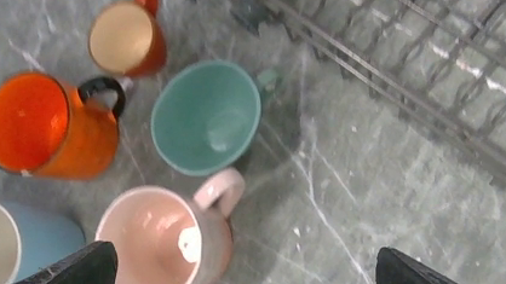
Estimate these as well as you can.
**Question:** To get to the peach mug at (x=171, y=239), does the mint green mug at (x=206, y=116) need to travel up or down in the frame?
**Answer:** down

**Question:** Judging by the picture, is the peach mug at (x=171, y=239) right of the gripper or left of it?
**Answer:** left

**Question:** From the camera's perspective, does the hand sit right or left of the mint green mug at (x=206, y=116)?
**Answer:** right

